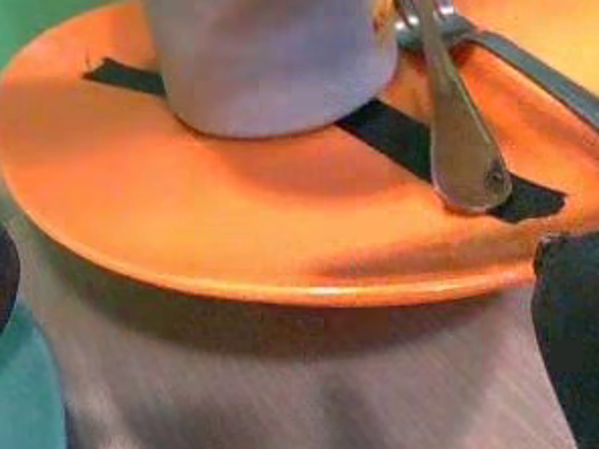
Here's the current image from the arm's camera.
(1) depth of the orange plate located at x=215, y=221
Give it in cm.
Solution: 21.5 cm.
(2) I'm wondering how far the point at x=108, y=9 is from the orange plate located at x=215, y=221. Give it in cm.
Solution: They're about 13.7 cm apart.
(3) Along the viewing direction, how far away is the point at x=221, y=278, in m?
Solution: Close to 0.179 m.
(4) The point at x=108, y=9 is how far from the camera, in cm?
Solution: 31.1 cm from the camera.
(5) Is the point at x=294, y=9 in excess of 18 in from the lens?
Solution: nope
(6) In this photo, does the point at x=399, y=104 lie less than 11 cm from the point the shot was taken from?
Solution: nope
